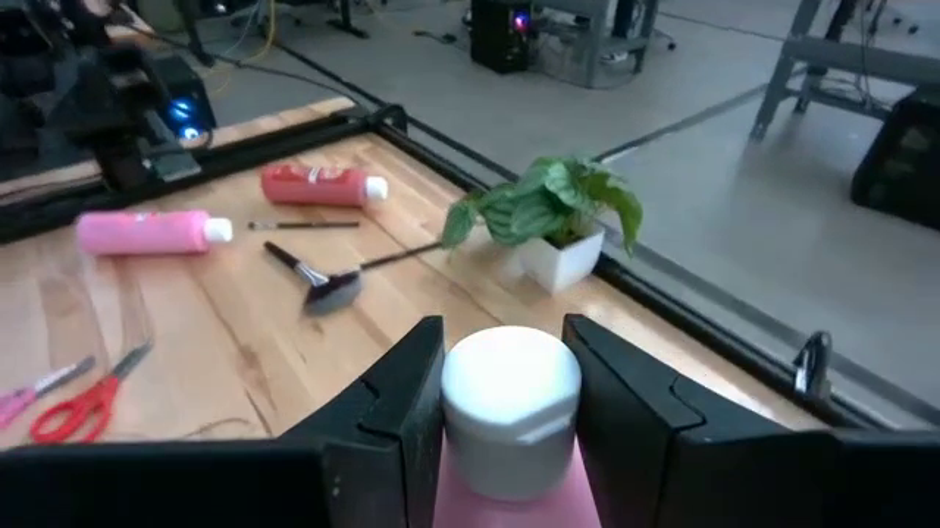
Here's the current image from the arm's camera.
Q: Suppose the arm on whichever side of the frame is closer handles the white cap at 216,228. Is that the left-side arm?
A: yes
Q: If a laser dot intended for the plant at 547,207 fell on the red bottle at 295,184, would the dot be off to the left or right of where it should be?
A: left
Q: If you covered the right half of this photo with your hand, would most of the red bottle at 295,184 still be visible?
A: yes
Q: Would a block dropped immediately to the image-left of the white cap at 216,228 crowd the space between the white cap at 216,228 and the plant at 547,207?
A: no
